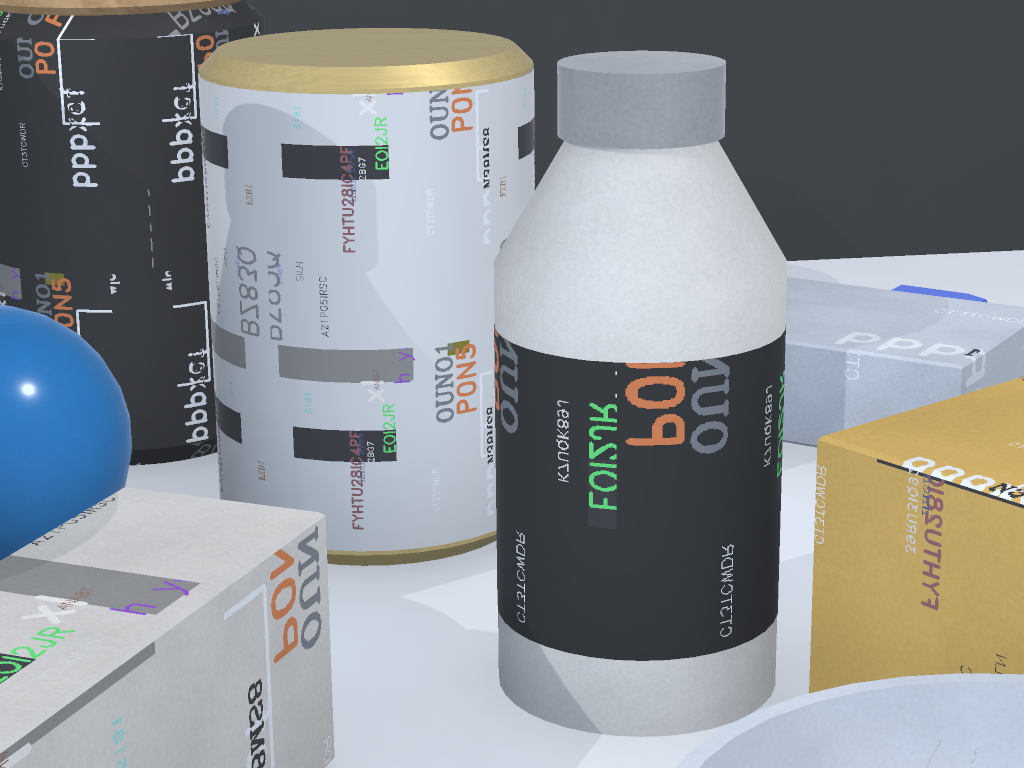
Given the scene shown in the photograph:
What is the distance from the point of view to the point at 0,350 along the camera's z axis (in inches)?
17.06

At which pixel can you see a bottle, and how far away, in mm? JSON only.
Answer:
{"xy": [639, 413], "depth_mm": 365}

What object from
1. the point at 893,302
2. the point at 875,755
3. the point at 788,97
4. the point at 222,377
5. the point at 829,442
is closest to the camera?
the point at 875,755

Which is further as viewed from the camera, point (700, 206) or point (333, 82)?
point (333, 82)

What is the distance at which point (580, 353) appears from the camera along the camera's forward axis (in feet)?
1.197

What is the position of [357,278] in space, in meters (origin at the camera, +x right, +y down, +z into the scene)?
(-0.032, -0.022, 0.442)

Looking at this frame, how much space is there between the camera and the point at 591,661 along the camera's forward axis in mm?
380

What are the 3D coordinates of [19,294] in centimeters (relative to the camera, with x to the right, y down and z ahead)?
(-12.2, -2.2, 52.2)

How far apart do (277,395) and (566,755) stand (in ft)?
0.389

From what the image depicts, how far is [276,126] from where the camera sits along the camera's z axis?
17.21 inches

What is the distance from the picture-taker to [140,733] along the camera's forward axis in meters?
0.309

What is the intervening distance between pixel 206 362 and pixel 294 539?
0.603 ft

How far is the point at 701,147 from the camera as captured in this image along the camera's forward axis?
1.212 ft

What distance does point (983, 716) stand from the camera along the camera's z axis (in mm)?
317

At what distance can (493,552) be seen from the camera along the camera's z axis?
472 millimetres

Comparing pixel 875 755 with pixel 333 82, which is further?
pixel 333 82

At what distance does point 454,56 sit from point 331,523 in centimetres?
10.4

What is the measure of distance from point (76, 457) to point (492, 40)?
131mm
